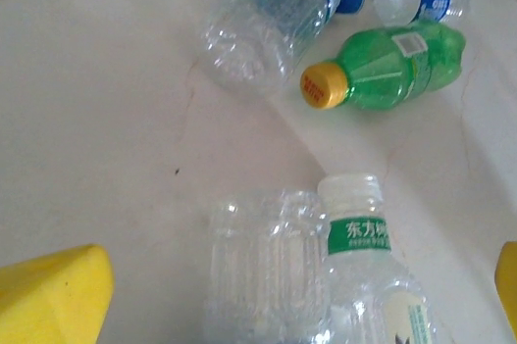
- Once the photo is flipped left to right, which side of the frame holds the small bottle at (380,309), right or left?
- left
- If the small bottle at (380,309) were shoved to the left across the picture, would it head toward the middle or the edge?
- the middle
